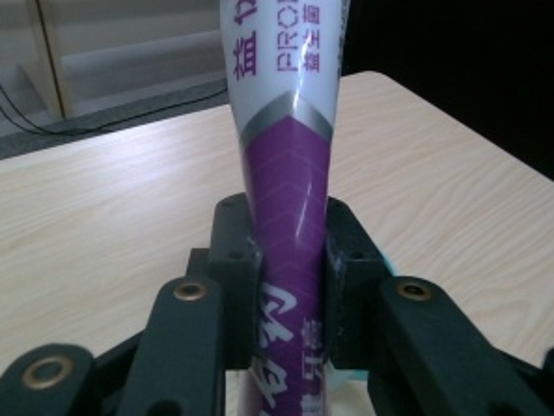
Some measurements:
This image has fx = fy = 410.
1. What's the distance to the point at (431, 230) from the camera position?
0.399 meters
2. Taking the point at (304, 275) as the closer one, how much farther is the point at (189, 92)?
1.691 meters
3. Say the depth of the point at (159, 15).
1.446 meters
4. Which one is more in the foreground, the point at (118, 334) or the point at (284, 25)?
the point at (284, 25)
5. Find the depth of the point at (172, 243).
0.333 meters
